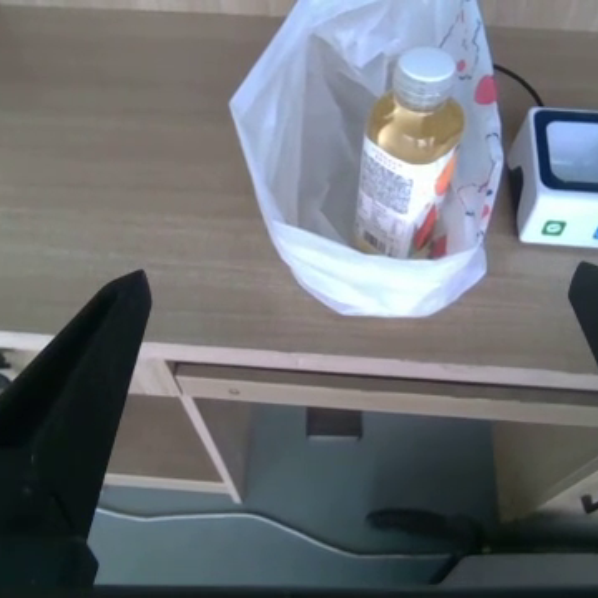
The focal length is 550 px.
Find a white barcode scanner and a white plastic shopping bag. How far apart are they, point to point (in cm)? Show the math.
White barcode scanner: pixel (578, 191), depth ≈ 44.3 cm
White plastic shopping bag: pixel (313, 88), depth ≈ 52.5 cm
Offset across the image ≈ 24.2 cm
Depth offset = 52.5 − 44.3 = 8.2 cm
Distance = √(offset across the image² + depth offset²) = √(24.2² + 8.2²) = 25.6 cm
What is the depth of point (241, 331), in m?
0.432
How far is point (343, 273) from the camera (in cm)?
38.6
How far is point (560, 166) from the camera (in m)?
0.456
